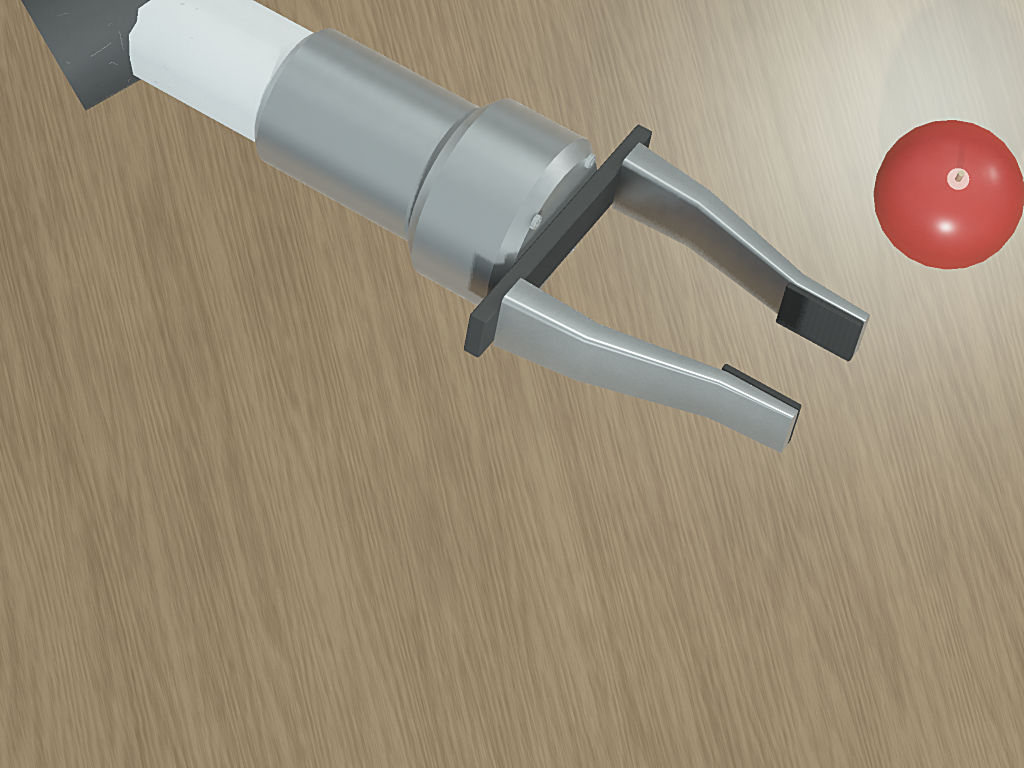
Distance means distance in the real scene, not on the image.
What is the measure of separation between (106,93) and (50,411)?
0.268 meters

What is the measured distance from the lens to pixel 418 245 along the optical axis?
3.202ft

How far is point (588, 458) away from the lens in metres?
1.256

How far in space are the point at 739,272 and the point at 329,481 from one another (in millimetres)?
312

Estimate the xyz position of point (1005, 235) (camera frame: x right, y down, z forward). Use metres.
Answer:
(0.199, -0.060, 1.230)

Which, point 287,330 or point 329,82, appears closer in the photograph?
point 329,82

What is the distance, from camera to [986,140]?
1226 mm

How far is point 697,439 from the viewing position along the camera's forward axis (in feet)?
4.125

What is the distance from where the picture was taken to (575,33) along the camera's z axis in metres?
1.286

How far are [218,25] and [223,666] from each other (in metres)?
0.338

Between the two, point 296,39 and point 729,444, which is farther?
point 729,444

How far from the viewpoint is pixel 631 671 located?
48.91 inches

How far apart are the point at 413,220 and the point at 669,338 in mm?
307

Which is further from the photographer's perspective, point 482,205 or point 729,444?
point 729,444

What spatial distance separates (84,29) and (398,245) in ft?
0.951

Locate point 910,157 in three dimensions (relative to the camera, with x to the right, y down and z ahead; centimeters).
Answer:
(16.0, -9.1, 122.4)

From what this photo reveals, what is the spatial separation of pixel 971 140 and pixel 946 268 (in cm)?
5.4

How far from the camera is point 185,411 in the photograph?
126.1cm

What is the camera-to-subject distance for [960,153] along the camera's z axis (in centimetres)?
121.9

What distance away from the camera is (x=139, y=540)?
4.111ft

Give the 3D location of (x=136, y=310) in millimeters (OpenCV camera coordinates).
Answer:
(-156, -31, 1269)
